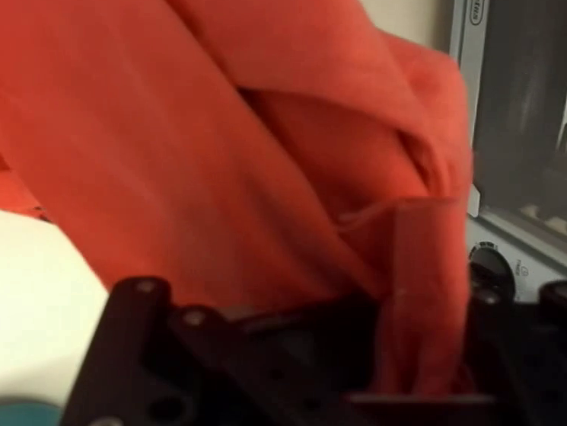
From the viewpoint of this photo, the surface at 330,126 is 14.1 cm away.
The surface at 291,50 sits 13.9 cm from the camera.
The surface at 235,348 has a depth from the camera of 10.4 cm.
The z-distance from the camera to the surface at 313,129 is 14.3 cm.
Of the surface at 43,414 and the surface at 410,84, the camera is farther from the surface at 43,414.
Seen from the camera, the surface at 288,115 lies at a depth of 14.4 cm.
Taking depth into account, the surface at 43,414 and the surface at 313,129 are 29.1 cm apart.
